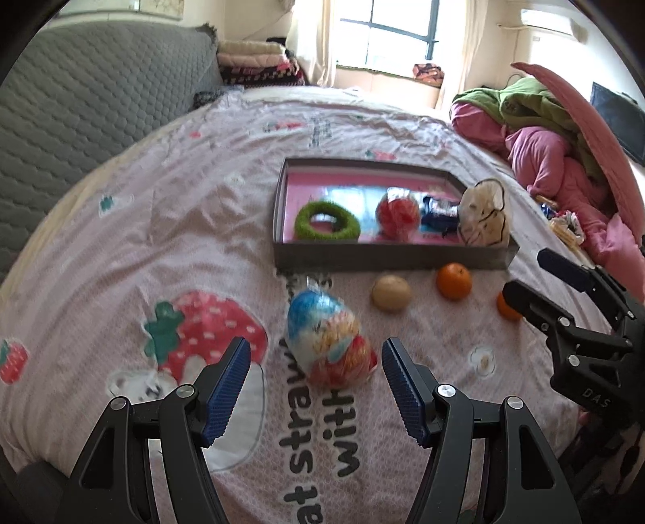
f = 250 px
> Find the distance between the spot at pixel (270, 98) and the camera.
Roughly 0.840 m
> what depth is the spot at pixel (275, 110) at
Roughly 0.698 m
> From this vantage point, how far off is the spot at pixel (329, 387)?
Roughly 0.158 m
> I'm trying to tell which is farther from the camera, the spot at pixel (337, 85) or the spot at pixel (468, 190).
The spot at pixel (337, 85)
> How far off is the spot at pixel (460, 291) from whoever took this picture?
Roughly 0.211 m
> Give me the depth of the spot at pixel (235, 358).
Roughly 0.098 m
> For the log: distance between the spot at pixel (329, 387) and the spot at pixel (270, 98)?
Roughly 1.088 m
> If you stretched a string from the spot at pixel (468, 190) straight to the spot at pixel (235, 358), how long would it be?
Roughly 0.306 m
